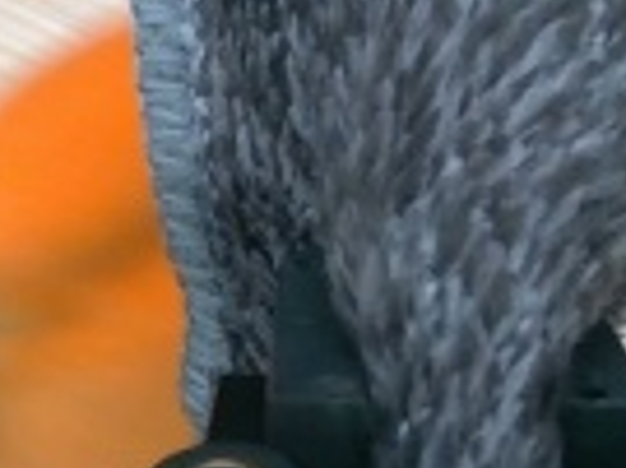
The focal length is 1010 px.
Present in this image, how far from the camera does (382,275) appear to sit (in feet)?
0.261

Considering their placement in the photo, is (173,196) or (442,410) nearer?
(442,410)

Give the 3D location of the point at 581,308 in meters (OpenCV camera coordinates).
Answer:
(0.021, 0.006, 0.078)

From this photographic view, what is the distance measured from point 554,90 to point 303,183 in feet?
0.082

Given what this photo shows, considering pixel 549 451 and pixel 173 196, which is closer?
pixel 549 451

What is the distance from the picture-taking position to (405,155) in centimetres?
7.9

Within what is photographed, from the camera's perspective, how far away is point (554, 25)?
7.4cm

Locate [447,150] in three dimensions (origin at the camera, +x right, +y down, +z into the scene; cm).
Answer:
(1.0, -0.6, 7.7)

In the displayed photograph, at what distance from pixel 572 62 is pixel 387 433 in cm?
3.2

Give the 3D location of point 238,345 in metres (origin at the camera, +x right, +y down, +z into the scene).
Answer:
(-0.007, 0.011, 0.099)

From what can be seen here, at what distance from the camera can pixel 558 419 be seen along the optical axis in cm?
7.8

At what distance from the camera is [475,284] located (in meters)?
0.076

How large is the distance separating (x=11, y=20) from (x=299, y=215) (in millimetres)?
250

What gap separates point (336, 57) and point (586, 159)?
23 mm

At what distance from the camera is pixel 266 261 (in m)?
0.095

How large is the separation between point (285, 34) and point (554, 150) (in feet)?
0.087

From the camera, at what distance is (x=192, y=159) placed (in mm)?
96

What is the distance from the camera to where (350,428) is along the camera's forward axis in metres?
0.079

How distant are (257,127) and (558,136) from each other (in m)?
0.029

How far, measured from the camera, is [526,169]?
0.247ft
